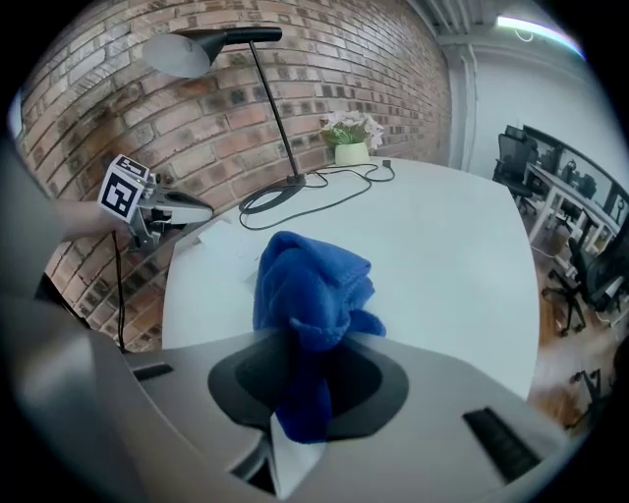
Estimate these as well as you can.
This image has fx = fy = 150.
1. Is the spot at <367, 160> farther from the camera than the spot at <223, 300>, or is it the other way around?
The spot at <367, 160>.
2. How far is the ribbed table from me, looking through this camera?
Not in frame.
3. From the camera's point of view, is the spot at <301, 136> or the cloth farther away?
The spot at <301, 136>.
